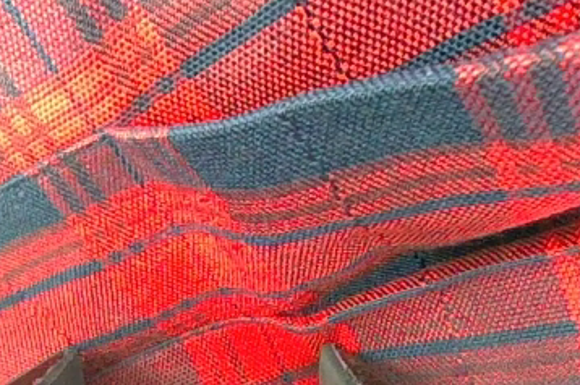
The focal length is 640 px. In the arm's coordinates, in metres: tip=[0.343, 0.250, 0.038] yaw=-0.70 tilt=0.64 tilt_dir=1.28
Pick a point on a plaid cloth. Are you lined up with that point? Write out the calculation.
Plaid cloth: at (195, 139)
Spot straight below the gripper: (199, 365)
Error right in the picture ~ 0.009 m
Error up in the picture ~ 0.053 m
Picture right, in the arm's axes = (cos(yaw), sin(yaw)) = (cos(-0.70), sin(-0.70)) = (0.765, -0.644)
Picture up, in the arm's axes = (-sin(yaw), cos(yaw)) = (0.644, 0.765)
Move = error right * picture right + error up * picture up = 0.009 * (0.765, -0.644) + 0.053 * (0.644, 0.765) = (0.041, 0.035) m
Target = tip + move = (0.343, 0.250) + (0.041, 0.035) = (0.384, 0.285) m
Length of the move = sqrt(0.041**2 + 0.035**2) = 0.054 m
Lined up (within 0.02 m)? 0.054 >= 0.02, so no
